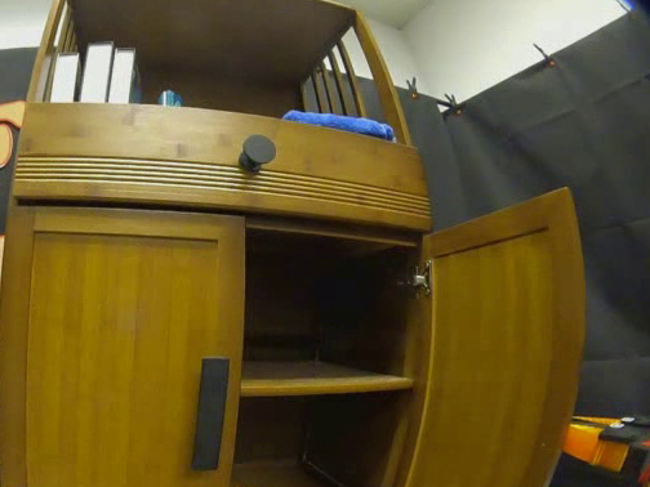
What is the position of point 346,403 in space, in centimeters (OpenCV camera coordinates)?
(6.2, 32.7, 73.0)

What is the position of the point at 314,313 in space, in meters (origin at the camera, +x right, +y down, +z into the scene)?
(-0.020, 0.165, 0.874)

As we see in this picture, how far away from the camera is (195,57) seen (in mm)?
876

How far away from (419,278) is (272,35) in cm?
66.5

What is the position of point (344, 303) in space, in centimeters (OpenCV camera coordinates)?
(4.1, 12.4, 78.5)

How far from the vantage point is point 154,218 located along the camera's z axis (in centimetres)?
43.4

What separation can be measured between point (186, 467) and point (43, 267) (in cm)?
31.8

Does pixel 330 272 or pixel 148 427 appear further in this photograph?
pixel 330 272

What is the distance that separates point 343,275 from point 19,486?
0.667 m

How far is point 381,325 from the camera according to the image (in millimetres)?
676

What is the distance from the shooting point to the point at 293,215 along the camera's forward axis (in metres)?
0.523

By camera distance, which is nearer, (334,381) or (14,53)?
(334,381)

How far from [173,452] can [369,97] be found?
126.5 cm

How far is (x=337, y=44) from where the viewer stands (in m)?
0.885

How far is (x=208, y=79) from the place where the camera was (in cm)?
94.3

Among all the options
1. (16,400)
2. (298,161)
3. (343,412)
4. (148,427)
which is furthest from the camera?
(343,412)

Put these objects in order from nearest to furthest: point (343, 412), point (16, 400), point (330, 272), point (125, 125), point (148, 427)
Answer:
point (16, 400) < point (148, 427) < point (125, 125) < point (343, 412) < point (330, 272)

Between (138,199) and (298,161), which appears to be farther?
(298,161)

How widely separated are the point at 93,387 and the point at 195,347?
126 millimetres

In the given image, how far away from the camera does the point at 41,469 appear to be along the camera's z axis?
1.029ft

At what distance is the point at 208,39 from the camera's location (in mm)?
825

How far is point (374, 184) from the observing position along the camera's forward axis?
0.586 m

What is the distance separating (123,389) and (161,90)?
0.795m
